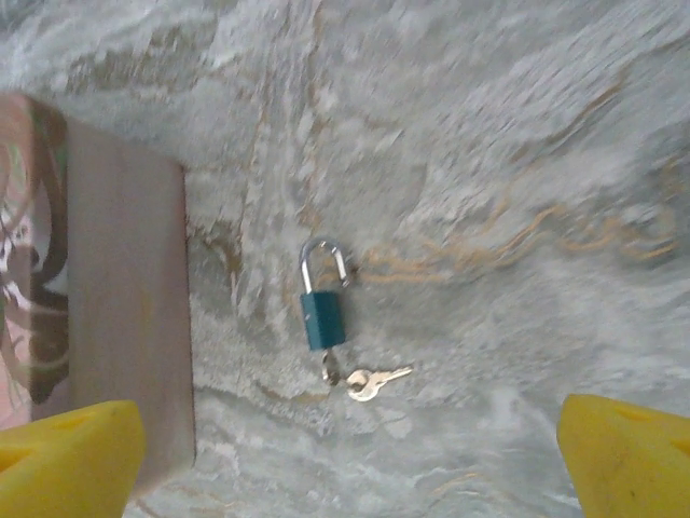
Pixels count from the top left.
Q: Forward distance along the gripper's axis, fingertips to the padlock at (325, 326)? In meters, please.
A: 0.086 m
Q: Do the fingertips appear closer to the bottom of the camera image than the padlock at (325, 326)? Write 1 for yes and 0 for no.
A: 1
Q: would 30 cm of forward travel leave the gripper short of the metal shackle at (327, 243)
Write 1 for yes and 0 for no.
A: 0
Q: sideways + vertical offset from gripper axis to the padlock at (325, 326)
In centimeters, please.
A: left 1.0 cm / down 3.4 cm
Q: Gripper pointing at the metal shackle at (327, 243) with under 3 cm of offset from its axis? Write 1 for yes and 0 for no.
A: 1
